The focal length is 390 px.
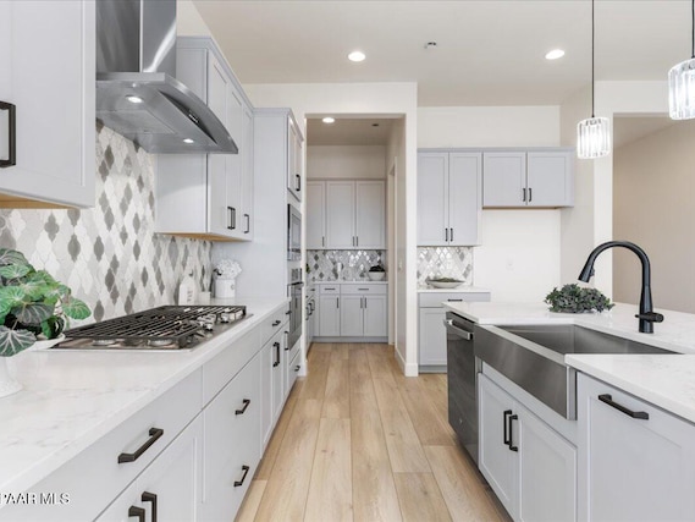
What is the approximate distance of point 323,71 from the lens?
387 cm

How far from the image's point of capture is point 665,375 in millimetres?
978

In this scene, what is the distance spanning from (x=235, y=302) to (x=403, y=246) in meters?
2.17

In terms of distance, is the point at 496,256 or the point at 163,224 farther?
the point at 496,256

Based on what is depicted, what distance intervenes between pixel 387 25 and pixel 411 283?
2.37 m

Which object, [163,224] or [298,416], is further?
[298,416]

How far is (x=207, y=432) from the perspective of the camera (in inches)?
51.3

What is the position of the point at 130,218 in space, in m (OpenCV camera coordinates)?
(-1.13, -0.22, 2.03)

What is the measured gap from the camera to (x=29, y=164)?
92 cm

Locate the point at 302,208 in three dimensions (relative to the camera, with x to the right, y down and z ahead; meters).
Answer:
(-0.49, -0.57, 4.23)

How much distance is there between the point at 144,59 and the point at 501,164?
3.83m

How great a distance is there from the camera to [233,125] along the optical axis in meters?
2.69

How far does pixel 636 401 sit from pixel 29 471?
1186mm

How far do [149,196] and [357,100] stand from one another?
263cm

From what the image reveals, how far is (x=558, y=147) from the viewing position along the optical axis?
4.48 meters

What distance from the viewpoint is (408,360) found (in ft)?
13.5

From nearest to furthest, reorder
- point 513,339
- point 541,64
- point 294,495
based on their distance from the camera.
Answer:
point 513,339 → point 294,495 → point 541,64

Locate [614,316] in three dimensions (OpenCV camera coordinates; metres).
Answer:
(1.34, 0.27, 2.00)

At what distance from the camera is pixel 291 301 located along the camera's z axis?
3.30 meters

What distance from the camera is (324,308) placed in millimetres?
5670

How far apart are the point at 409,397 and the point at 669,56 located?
12.9 ft

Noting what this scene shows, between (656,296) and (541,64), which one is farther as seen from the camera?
(656,296)

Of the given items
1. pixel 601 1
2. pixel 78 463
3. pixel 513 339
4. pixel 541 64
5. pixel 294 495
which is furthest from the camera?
pixel 541 64
